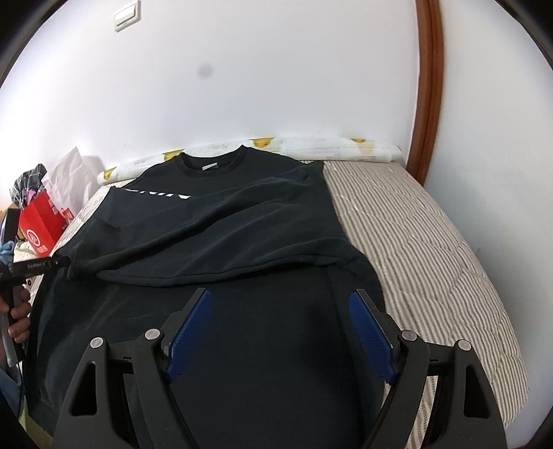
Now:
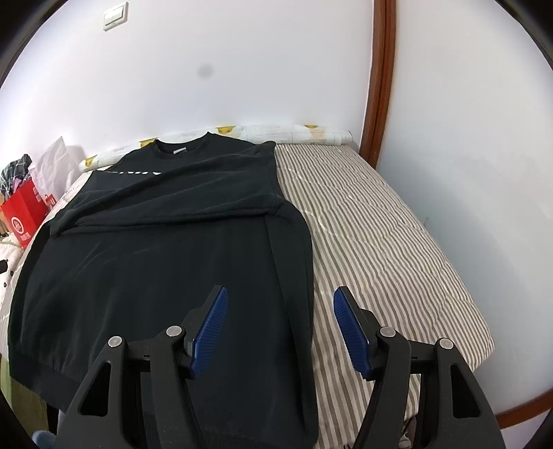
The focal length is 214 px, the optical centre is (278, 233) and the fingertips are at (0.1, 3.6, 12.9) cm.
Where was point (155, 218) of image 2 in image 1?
[194, 276]
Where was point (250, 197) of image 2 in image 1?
[313, 242]
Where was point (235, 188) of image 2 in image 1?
[288, 227]
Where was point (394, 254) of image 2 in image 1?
[460, 312]
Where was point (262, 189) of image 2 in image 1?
[325, 231]
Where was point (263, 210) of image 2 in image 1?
[331, 260]
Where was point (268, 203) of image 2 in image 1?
[340, 252]
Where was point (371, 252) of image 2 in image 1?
[439, 312]
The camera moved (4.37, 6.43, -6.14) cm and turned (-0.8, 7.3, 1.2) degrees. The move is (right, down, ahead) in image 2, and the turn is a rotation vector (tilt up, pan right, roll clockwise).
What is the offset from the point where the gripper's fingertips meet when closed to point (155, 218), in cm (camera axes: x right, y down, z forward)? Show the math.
Same point in image 1: (194, 276)
Lens distortion: too large to triangulate
Estimated depth: about 28.7 cm
Right of the camera: about -18.9 cm
Down from the camera: about -2.2 cm
From the fingertips = (right, down, depth) - fingertips = (-18.9, -2.2, 28.7) - (0.1, 3.6, 12.9) = (-19.0, -5.8, 15.8) cm
Would closing now pinch that exact spot? no
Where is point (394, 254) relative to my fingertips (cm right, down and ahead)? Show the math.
Same point in image 1: (460, 312)
Lens distortion: too large to triangulate
Estimated depth: about 28.6 cm
Right of the camera: about 17.3 cm
Down from the camera: about 3.2 cm
From the fingertips = (right, down, depth) - fingertips = (17.3, 3.2, 28.6) - (0.1, 3.6, 12.9) = (17.2, -0.4, 15.7) cm
Would closing now pinch that exact spot? no
